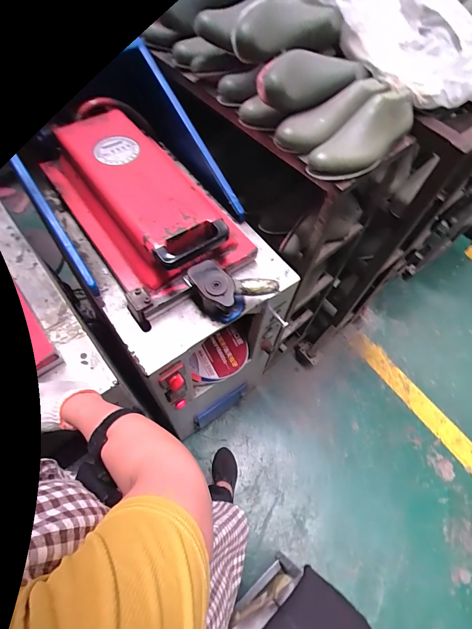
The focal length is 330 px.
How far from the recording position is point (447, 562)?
122.8cm

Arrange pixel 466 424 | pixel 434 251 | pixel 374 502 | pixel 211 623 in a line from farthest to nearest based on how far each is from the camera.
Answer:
1. pixel 434 251
2. pixel 466 424
3. pixel 374 502
4. pixel 211 623

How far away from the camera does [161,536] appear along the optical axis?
0.22 meters

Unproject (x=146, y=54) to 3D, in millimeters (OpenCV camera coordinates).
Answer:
(-216, -625, 806)

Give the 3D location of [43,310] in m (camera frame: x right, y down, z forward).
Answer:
(-0.395, -0.008, 0.687)

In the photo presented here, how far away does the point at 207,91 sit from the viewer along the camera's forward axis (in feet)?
2.50

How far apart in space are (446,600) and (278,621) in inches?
33.12

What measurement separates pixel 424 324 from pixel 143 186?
1.63 meters

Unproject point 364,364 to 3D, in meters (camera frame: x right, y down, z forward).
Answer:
(0.609, 0.237, 1.587)

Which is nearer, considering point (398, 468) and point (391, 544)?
point (391, 544)

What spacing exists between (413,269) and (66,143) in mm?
1669

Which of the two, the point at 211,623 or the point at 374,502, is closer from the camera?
the point at 211,623

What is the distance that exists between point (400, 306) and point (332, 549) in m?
1.18

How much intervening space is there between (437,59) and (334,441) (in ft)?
4.24

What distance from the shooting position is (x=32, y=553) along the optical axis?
186 mm

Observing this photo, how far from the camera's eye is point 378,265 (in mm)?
1008

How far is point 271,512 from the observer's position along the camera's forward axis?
1.29m

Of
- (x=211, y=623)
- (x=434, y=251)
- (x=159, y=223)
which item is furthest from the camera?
(x=434, y=251)

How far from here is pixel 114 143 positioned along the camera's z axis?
2.376ft

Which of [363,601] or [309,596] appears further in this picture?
[363,601]

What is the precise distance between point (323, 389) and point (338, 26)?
1.28 metres

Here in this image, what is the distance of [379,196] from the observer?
87.6 cm

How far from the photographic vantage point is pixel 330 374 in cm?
156.6
